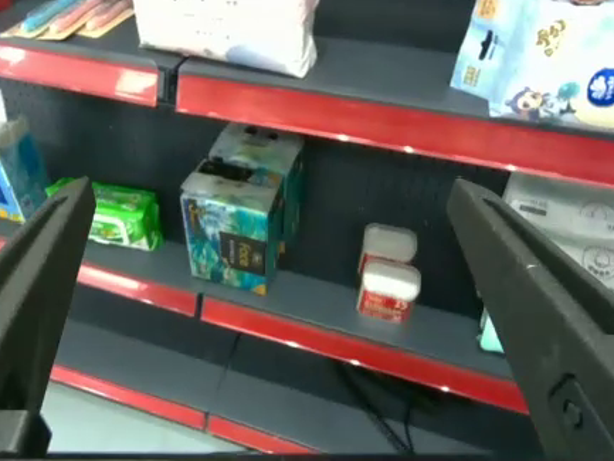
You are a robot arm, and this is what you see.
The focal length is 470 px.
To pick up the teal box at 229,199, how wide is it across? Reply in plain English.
The width across the teal box at 229,199 works out to 14.3 cm.
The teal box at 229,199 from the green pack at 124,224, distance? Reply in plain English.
The 3D distance between the teal box at 229,199 and the green pack at 124,224 comes to 21.0 cm.
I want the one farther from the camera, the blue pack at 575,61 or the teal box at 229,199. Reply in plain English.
Comparing how far the blue pack at 575,61 and the teal box at 229,199 are from the camera, the farther is the teal box.
